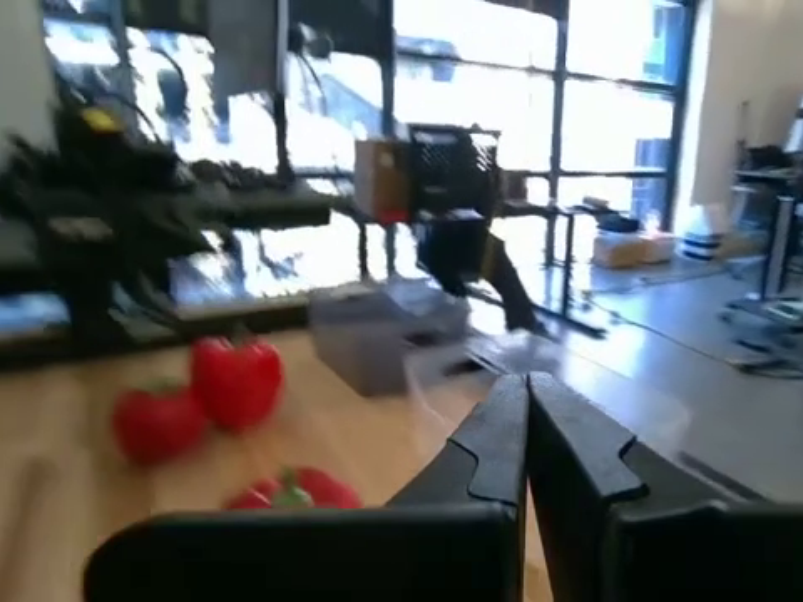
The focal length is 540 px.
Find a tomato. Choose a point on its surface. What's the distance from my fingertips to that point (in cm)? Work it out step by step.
Where the fingertips would meet: at (534, 396), depth ≈ 10.9 cm
Tomato: at (158, 418), depth ≈ 41.1 cm
Forward = object depth - fingertip depth = 41.1 - 10.9 = 30.2 cm
Right of the fingertips ≈ -25.8 cm
Down from the fingertips ≈ 6.9 cm
Total distance = √(forward² + right² + down²) = √(30.2² + (-25.8)² + 6.9²) = 40.3 cm
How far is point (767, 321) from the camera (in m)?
3.665
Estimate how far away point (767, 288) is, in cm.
407.4
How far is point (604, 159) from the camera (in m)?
4.949
